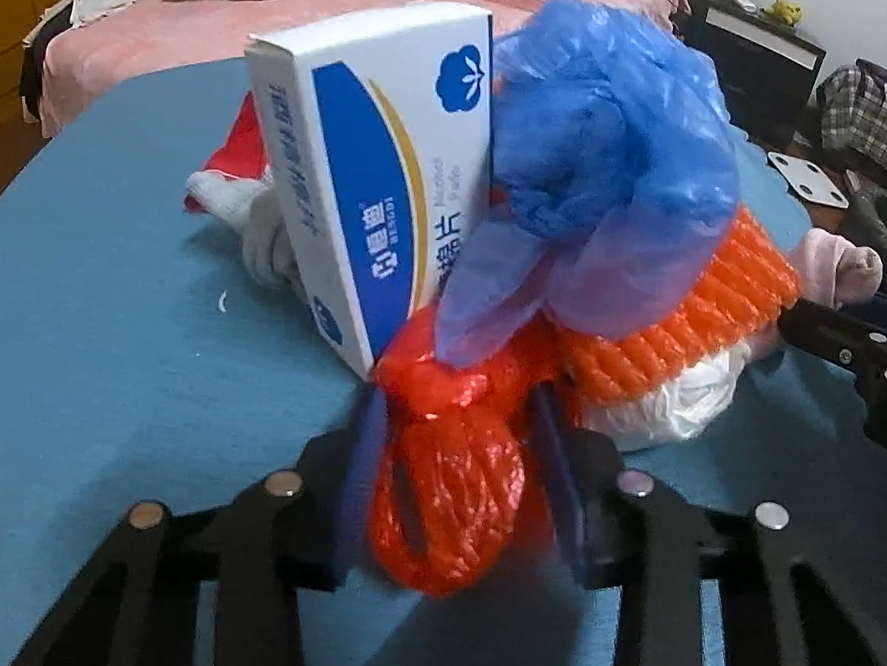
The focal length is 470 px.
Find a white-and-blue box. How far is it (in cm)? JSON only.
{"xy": [382, 180], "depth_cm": 10.5}
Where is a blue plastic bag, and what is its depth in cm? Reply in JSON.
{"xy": [611, 142], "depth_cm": 9.3}
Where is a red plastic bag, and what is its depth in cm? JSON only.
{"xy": [451, 486], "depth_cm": 9.8}
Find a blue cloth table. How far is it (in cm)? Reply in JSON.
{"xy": [76, 394], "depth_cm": 13.1}
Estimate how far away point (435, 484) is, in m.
0.098
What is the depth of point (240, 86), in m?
0.317
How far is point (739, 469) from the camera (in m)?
0.132
